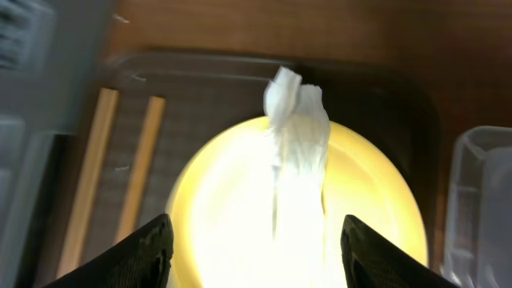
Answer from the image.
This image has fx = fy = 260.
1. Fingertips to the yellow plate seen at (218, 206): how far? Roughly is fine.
12 centimeters.
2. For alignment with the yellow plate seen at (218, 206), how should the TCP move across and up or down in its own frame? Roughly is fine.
Left: 3 centimeters; down: 6 centimeters.
